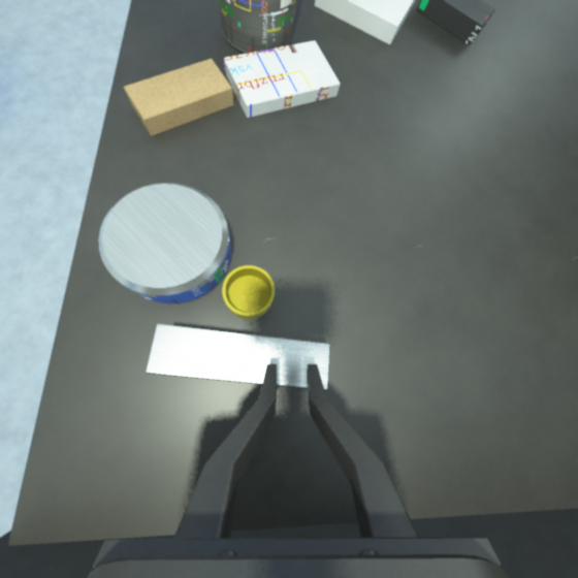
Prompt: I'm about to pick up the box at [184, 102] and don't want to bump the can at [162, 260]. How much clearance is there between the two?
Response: 0.071 m

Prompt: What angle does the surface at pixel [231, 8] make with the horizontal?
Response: 90 deg

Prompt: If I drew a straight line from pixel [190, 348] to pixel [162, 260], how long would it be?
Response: 0.062 m

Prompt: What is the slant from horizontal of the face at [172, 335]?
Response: 0 deg

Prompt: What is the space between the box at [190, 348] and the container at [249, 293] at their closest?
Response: 0.014 m

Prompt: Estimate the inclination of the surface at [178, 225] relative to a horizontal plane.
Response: 0 deg

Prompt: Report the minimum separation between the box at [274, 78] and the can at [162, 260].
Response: 0.107 m

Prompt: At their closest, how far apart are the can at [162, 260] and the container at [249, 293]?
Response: 0.007 m

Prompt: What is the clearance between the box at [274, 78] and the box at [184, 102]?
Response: 0.007 m

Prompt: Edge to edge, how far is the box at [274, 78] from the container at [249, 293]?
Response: 0.157 m

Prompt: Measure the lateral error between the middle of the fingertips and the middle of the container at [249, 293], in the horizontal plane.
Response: 0.060 m

